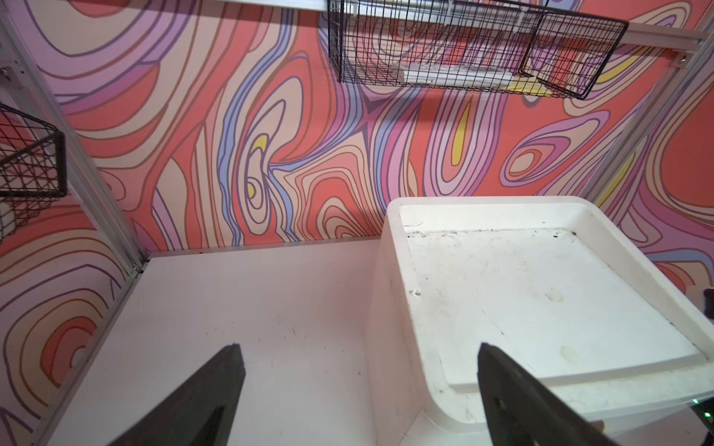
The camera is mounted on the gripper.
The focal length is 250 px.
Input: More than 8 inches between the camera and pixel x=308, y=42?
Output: yes
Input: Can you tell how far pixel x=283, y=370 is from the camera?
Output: about 15.8 inches
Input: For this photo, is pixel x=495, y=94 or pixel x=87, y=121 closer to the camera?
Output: pixel x=87, y=121
